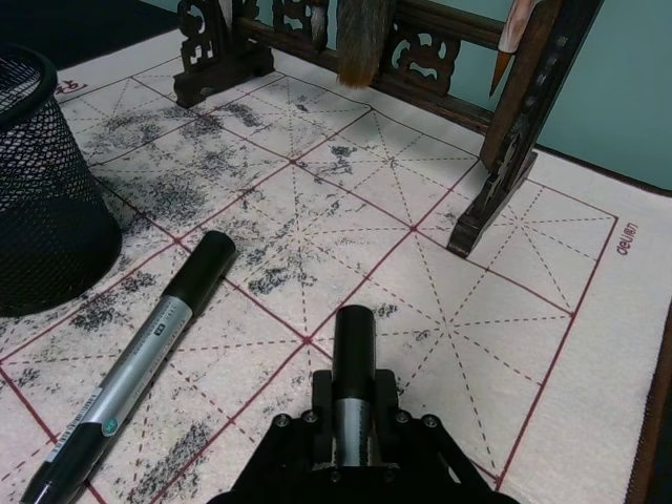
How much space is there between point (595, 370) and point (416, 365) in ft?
0.28

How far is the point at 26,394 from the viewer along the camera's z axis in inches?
6.88

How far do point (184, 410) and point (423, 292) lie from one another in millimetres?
128

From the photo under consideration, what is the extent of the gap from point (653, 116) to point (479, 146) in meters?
0.11

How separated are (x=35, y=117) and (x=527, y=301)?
0.24 metres

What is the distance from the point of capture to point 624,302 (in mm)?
219

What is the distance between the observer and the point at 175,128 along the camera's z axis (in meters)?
0.31

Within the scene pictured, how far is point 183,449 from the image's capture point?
0.16 metres

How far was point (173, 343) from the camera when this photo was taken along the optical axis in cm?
19.4

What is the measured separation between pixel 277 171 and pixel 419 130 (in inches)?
4.80

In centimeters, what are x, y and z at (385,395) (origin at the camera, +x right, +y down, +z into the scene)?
(1.9, 5.2, 15.1)

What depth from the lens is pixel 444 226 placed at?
0.25 m

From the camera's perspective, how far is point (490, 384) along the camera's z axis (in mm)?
186

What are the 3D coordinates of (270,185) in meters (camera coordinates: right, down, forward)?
(-0.041, -0.044, 0.272)

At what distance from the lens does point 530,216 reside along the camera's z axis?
264 millimetres

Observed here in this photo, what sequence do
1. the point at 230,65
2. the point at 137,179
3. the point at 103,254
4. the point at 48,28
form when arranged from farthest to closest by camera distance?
the point at 48,28, the point at 230,65, the point at 137,179, the point at 103,254

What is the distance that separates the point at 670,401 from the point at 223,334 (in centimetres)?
20.4

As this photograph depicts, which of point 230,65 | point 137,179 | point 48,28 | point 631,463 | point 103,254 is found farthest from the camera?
point 48,28

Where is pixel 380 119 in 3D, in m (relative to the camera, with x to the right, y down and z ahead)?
(0.038, -0.108, 0.334)

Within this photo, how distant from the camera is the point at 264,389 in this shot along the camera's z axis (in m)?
0.18

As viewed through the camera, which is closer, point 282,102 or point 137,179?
point 137,179

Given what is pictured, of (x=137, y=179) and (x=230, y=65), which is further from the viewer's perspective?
(x=230, y=65)

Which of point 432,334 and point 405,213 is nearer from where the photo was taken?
point 432,334
